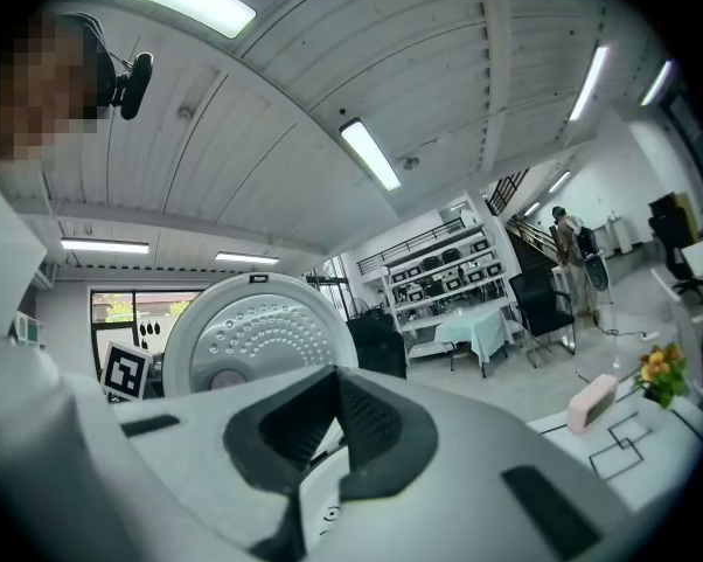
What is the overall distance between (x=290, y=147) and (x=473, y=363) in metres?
3.391

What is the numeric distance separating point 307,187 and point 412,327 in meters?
2.736

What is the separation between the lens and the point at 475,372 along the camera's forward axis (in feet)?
5.976

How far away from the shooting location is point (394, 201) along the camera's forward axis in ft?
9.938

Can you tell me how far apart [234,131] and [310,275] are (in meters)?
3.773

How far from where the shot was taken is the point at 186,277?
287.2 centimetres

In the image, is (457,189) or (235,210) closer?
(235,210)

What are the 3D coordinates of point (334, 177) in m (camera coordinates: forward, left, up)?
(2.080, 0.203, 1.343)

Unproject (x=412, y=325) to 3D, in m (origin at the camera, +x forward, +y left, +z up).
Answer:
(3.022, -1.093, -0.785)

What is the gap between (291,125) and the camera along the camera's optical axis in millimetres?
1243

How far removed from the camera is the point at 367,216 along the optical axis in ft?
10.734

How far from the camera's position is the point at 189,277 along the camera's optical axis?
2946 mm

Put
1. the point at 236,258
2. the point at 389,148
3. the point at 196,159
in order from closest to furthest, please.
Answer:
the point at 196,159
the point at 389,148
the point at 236,258

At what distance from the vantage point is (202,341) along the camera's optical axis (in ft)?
0.510

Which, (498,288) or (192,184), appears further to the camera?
(498,288)

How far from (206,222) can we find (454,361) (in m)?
4.161

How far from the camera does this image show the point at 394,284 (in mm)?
3102

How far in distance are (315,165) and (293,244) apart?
1.829 metres

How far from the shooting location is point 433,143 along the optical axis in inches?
73.79

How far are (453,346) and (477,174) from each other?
303.2cm

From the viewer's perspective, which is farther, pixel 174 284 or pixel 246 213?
pixel 174 284

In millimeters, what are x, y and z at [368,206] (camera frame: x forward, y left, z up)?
(2946, -304, 1302)

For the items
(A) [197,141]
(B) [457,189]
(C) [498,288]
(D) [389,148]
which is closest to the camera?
(A) [197,141]
